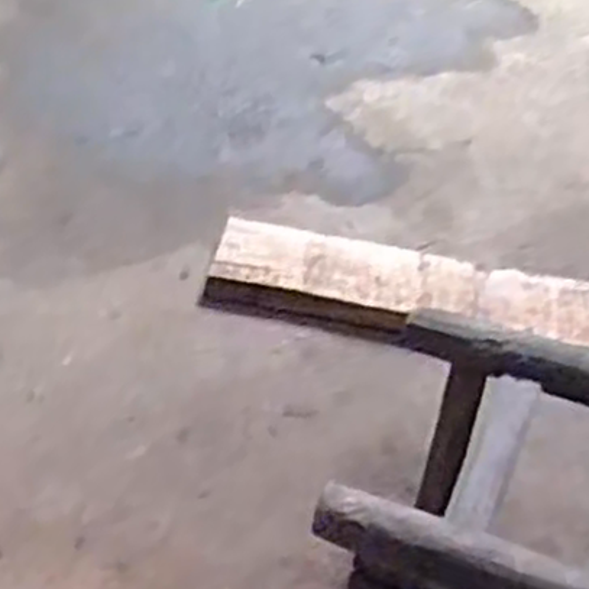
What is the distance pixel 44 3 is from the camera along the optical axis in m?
1.935

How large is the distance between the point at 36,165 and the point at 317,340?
60.4 centimetres

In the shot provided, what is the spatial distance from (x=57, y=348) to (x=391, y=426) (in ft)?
1.428

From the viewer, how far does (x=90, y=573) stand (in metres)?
1.122

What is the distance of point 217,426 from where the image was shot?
1314 mm

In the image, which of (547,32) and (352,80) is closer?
(352,80)

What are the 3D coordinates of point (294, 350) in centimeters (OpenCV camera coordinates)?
(-0.1, 7.3, 137.2)

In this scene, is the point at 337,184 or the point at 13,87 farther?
the point at 13,87

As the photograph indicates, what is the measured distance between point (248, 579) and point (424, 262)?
1.662ft

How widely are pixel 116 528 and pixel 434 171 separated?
86.1cm

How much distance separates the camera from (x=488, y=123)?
1.794 metres

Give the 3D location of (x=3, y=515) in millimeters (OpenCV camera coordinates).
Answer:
(-324, 247, 1165)

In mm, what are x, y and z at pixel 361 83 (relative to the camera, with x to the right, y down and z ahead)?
(113, -363, 1879)

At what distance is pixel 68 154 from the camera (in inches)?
67.50

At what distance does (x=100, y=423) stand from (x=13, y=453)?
0.114 m

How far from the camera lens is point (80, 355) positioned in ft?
4.422

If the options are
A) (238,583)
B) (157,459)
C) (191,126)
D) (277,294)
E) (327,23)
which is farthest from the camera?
(327,23)

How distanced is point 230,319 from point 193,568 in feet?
1.205

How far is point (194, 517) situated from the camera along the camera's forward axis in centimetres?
121.3

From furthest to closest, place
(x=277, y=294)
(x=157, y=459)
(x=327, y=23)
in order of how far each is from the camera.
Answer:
1. (x=327, y=23)
2. (x=277, y=294)
3. (x=157, y=459)

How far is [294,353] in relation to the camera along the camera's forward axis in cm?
136.9

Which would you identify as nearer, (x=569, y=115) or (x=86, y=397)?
(x=86, y=397)

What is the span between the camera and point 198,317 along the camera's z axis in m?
1.395
